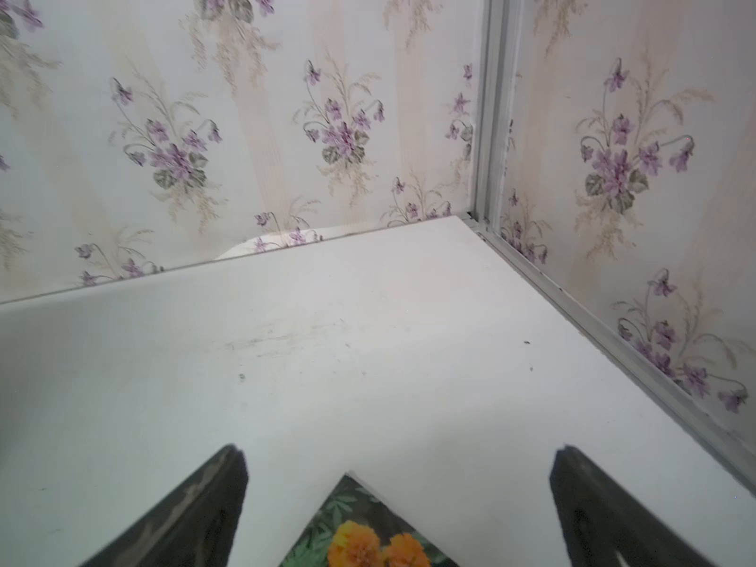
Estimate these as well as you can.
- How should the TCP move, along its own three axes, to reach the orange-bloom bag at pixel (358,535)? No need to be exact. Reply in plain English.
- 2 centimeters left, 11 centimeters down and 4 centimeters forward from the fingertips.
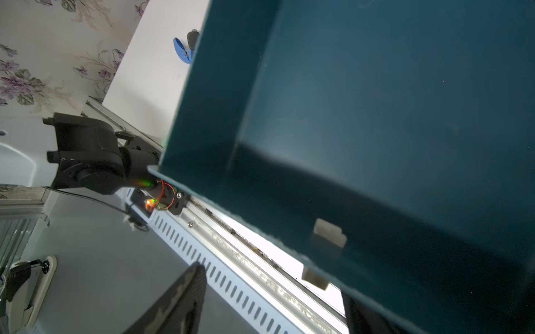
- How should the TCP move, along its own three axes, to reach the drawer at pixel (376,115)? No need to be exact. Reply in plain English.
- 7 centimeters right, 6 centimeters up and 6 centimeters forward from the fingertips.
